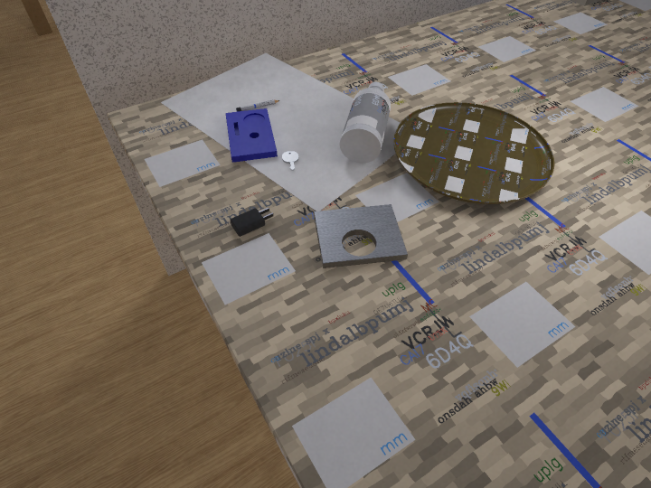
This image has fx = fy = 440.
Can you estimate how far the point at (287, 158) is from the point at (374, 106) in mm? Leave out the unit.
168
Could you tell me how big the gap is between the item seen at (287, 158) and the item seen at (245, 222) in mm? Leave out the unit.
98
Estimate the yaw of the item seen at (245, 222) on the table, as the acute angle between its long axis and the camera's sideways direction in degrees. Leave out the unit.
33
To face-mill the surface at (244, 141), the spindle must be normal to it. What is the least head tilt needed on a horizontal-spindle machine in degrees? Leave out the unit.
90
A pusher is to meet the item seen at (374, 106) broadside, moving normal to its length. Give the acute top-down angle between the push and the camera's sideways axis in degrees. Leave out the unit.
12
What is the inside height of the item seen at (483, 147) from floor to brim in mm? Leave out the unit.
15
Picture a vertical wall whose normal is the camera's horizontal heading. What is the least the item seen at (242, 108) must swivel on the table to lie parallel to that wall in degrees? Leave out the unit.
22
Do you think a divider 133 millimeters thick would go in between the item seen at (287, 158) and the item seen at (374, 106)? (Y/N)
N
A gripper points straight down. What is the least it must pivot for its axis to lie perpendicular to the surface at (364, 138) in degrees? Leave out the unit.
90
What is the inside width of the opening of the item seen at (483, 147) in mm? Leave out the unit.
260
